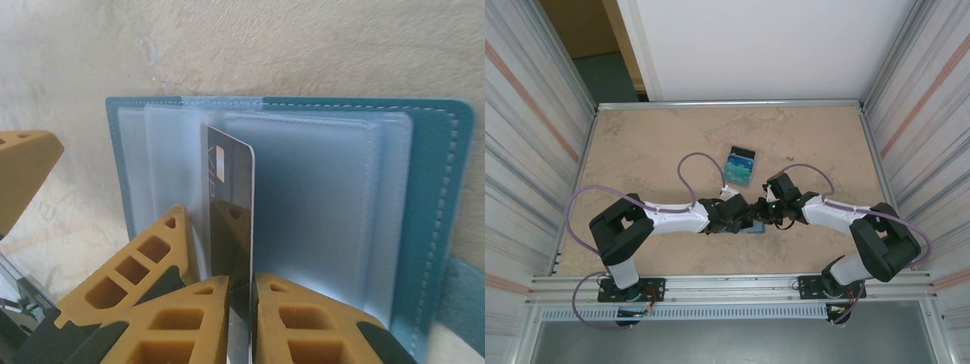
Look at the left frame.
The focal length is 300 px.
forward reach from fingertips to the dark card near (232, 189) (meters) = 0.019
